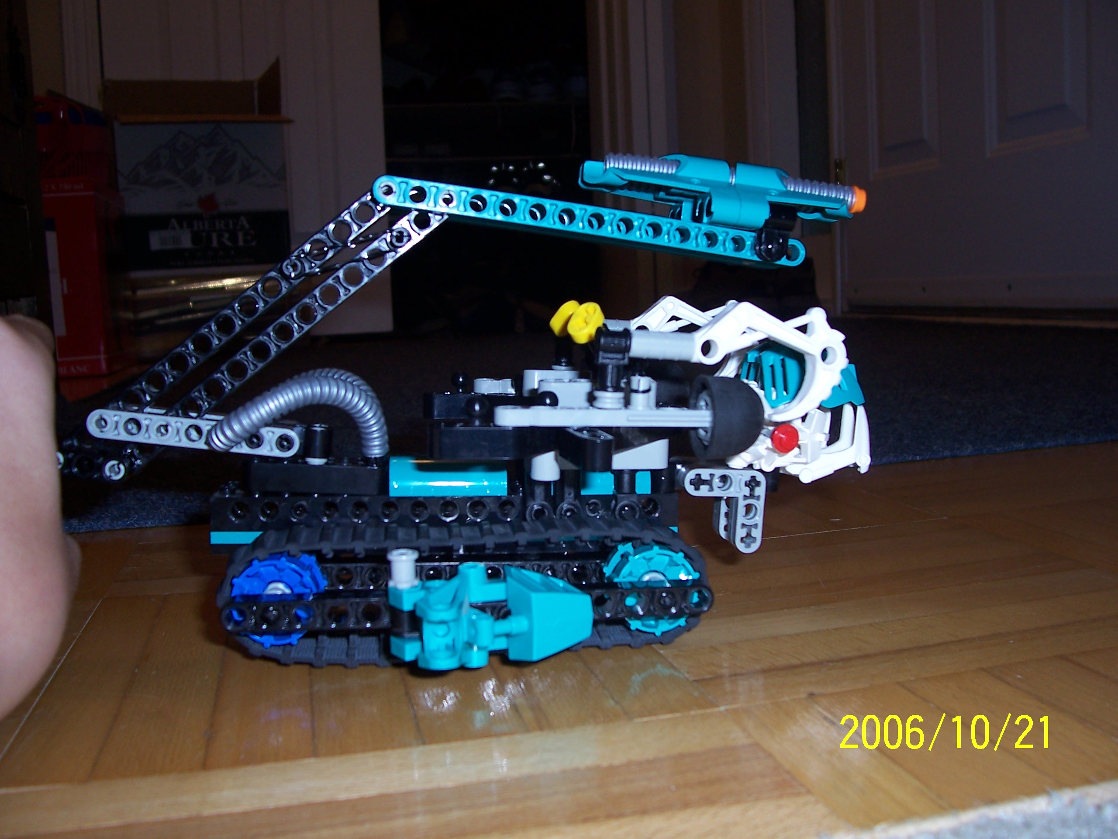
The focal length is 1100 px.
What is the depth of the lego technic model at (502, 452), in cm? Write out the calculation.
Edges: (60, 463), (863, 392)
Real size ≈ 22.8 cm
Size in the image = sqrt((863 - 60)^2 + (463 - 392)^2) = 806 px
Depth = focal length * real size / size in the image = 1100 * 22.8 / 806 = 31.1 cm
